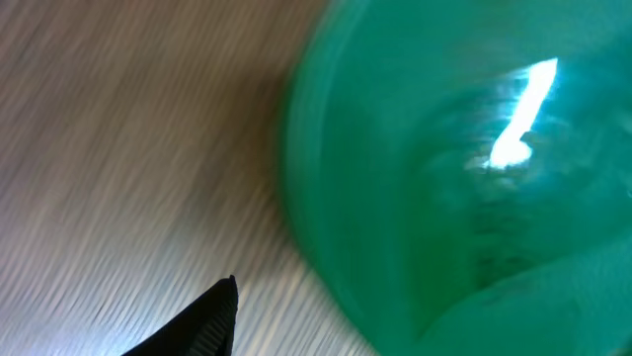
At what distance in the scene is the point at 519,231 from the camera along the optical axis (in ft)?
0.424

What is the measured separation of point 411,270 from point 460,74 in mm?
79

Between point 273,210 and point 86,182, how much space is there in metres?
0.066

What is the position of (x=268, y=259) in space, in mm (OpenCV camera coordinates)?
(-17, 32, 124)

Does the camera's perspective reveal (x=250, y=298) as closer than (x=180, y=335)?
No

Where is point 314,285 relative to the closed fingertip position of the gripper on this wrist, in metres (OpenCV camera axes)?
(0.001, 0.008, 0.033)

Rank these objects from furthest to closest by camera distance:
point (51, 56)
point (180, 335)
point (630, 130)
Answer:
point (630, 130) > point (51, 56) > point (180, 335)

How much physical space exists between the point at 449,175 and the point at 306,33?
0.257 ft

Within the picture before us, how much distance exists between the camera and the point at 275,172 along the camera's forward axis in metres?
0.122

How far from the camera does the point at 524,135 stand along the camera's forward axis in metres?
0.128

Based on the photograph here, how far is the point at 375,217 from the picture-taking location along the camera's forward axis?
0.410ft

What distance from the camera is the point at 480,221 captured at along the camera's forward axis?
128 millimetres

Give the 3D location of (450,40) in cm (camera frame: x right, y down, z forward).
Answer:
(5.4, -5.3, 12.5)

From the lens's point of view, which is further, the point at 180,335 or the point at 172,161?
the point at 172,161

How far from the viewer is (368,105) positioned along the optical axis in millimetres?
123

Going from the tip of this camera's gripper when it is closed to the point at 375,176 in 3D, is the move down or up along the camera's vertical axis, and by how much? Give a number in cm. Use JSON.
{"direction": "up", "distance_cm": 3.5}

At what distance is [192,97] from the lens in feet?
0.381

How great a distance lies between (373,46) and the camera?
4.82 inches

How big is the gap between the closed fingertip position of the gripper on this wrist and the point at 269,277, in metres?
0.034

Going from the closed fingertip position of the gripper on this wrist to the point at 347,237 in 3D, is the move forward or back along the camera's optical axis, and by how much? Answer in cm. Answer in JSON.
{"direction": "forward", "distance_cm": 3.0}

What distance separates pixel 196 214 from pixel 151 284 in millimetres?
30

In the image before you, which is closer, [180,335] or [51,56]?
[180,335]

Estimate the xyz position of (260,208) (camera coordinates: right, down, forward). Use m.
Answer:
(-0.020, 0.012, 0.122)

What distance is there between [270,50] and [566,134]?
4.85 inches

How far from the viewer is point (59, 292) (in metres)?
0.112

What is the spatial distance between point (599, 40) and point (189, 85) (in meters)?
0.163

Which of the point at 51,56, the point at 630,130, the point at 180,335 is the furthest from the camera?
the point at 630,130
